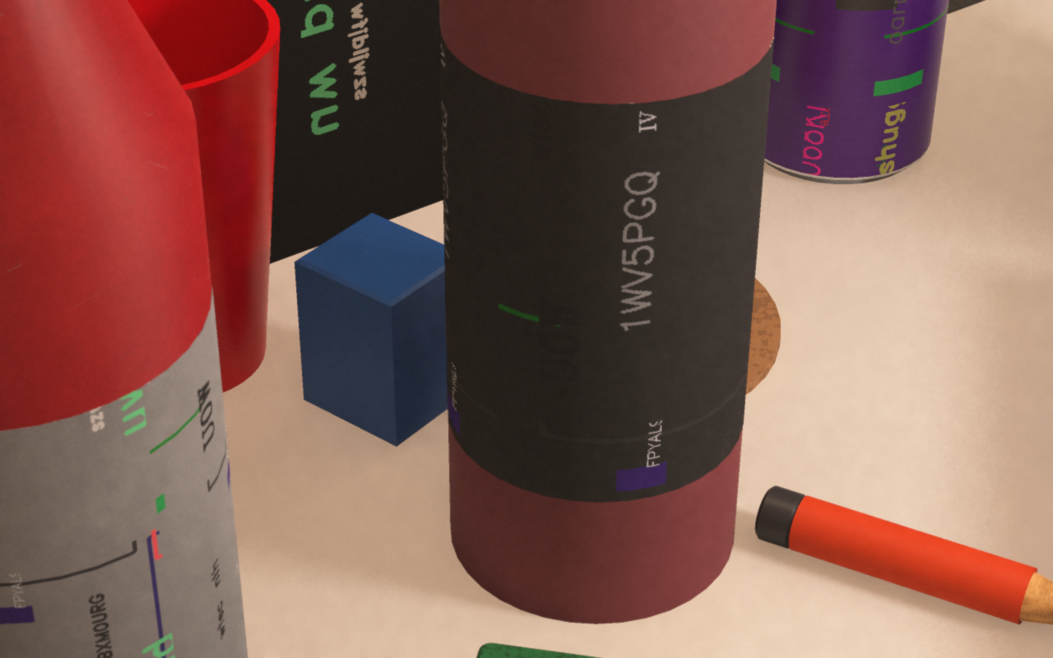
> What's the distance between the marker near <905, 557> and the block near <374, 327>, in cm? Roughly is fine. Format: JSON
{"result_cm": 15}
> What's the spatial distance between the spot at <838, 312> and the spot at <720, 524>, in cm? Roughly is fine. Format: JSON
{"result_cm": 13}
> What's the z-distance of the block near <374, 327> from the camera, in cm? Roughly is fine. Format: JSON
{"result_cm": 58}
